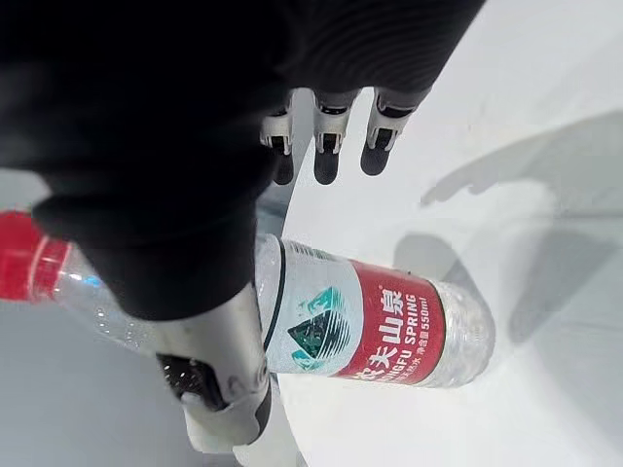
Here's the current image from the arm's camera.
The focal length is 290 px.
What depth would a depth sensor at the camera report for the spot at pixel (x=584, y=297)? 12.0 cm from the camera.
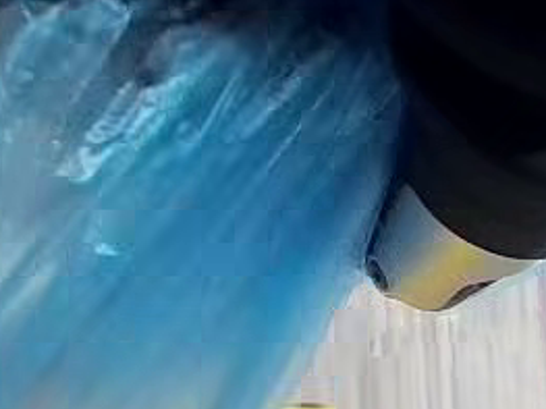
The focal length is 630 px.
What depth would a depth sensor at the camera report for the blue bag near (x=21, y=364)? 10.6 cm from the camera.
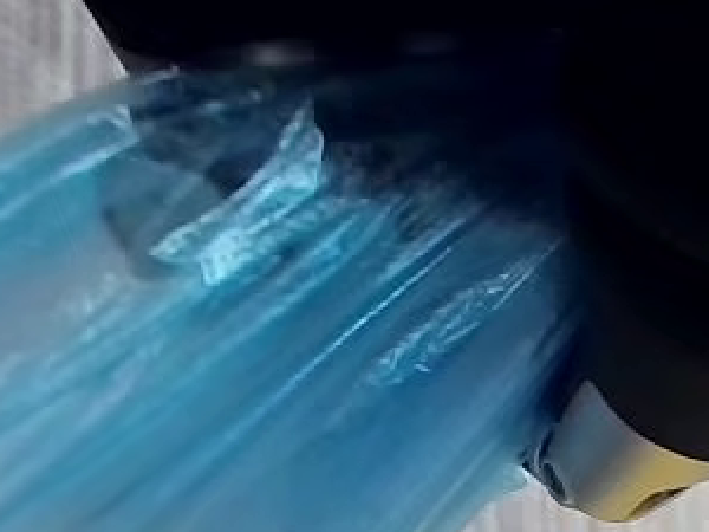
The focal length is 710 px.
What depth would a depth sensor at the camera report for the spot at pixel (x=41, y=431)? 8.9 cm from the camera.
